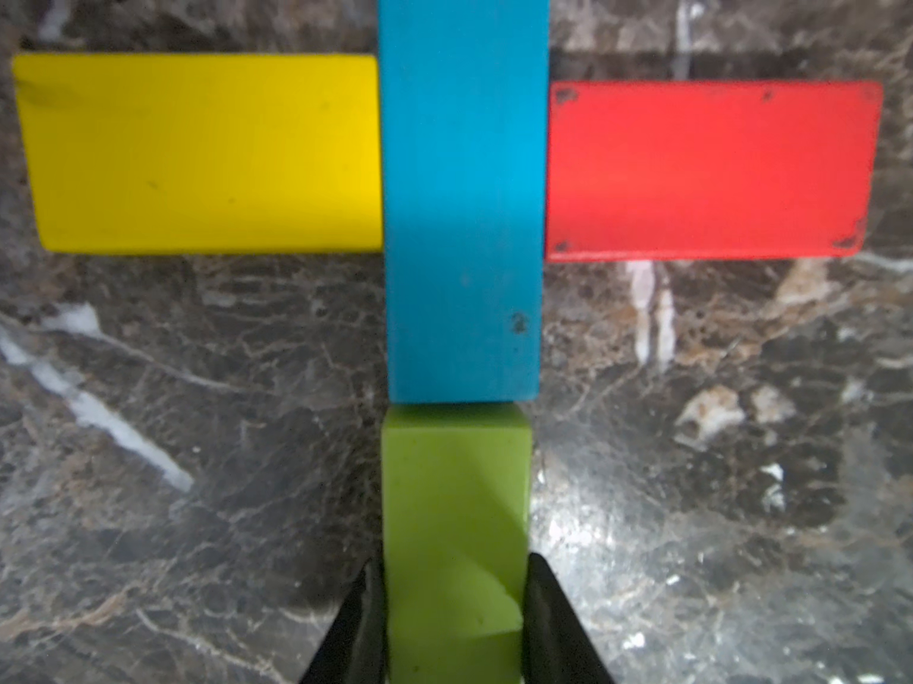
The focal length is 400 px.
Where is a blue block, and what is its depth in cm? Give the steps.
Pixel: (463, 204)
Edges: (383, 202), (545, 202)
Apparent size = 545 - 383 = 162 px
Real size ≈ 2.9 cm
Distance = focal length · real size / apparent size = 400 · 2.9 / 162 = 7.2 cm
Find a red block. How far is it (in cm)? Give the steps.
Pixel: (706, 170)
Edges: (547, 172), (872, 170)
Apparent size = √((872 - 547)² + (172 - 170)²) = 325 px
Real size ≈ 6.0 cm
Distance = focal length · real size / apparent size = 400 · 6.0 / 325 = 7.4 cm
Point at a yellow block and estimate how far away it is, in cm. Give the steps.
Pixel: (201, 155)
Edges: (25, 154), (380, 154)
Apparent size = 380 - 25 = 355 px
Real size ≈ 6.0 cm
Distance = focal length · real size / apparent size = 400 · 6.0 / 355 = 6.8 cm
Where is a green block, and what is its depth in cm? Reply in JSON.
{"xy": [457, 470], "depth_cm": 8.1}
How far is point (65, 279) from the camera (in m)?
0.085
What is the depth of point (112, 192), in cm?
6.9
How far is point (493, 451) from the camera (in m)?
0.080
